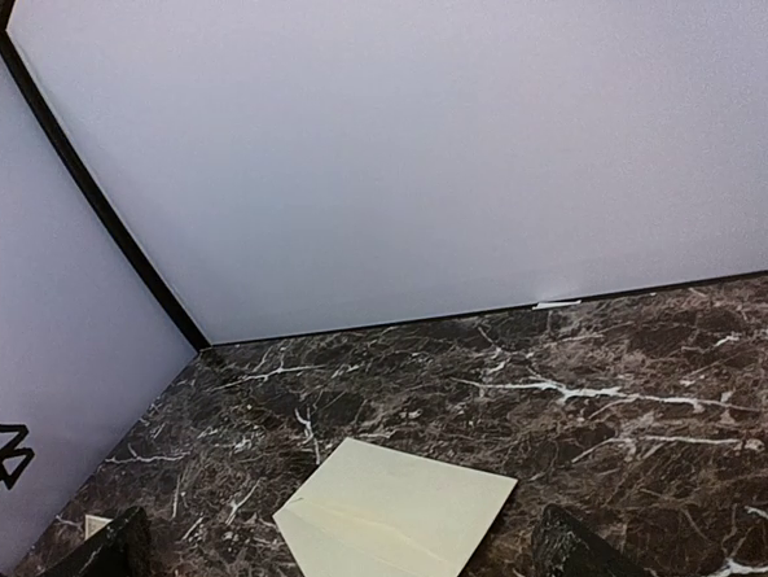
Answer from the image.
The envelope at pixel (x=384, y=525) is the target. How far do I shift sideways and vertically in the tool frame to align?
Right: 3.7 cm, then down: 24.6 cm

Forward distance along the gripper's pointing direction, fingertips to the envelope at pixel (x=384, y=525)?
Approximately 18.8 cm

